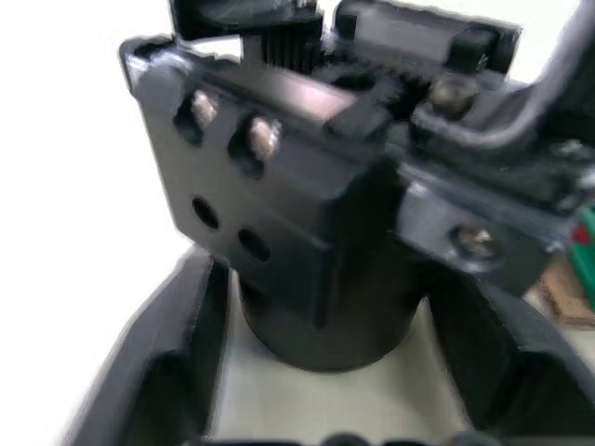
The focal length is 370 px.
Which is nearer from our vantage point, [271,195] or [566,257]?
[271,195]

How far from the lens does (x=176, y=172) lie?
0.065 metres

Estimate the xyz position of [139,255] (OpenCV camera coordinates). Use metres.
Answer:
(-0.047, 0.010, 0.109)

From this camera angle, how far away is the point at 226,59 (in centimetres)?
6.1

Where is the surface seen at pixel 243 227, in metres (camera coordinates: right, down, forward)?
(-0.009, 0.001, 0.062)

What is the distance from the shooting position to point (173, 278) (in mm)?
69

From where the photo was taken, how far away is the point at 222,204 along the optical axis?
6.2 centimetres

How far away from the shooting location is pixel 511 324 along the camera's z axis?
6.0 centimetres

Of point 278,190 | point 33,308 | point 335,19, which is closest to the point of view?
point 278,190

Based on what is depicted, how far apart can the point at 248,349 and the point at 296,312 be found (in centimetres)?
3.4

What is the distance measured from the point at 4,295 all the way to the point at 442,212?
11.7 cm

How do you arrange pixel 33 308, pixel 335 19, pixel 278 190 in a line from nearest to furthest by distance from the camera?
pixel 278 190
pixel 335 19
pixel 33 308

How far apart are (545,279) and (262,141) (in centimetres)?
9.5

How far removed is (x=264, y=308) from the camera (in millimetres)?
83

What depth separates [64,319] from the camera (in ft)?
0.314

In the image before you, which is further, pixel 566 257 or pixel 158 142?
pixel 566 257

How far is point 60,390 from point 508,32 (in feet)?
0.398

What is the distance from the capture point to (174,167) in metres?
0.065

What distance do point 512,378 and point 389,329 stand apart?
0.090 ft

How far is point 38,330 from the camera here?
0.308ft

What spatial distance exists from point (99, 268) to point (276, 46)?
8.0cm

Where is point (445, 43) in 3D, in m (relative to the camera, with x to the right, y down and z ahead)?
(0.026, -0.031, 0.062)
